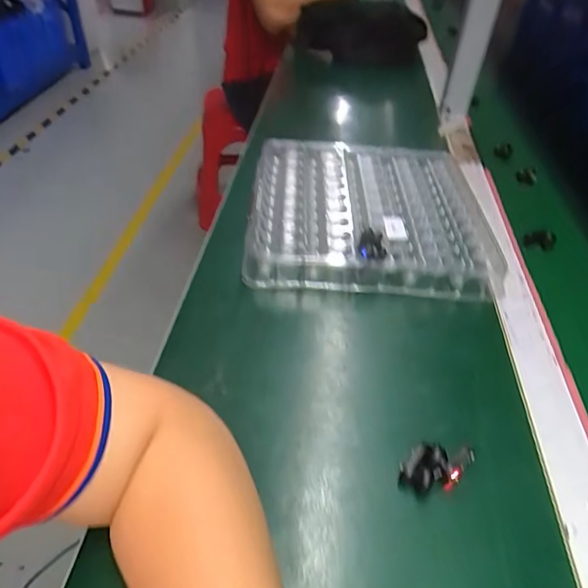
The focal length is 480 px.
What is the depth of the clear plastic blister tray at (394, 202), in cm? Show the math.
Endpoints: (244, 249), (506, 264)
Physical size ≈ 31.4 cm
Size in the image = √((506 − 244)² + (264 − 249)²) = 262 px
Distance = focal length × physical size ÷ size in the image = 480 × 31.4 ÷ 262 = 57.5 cm
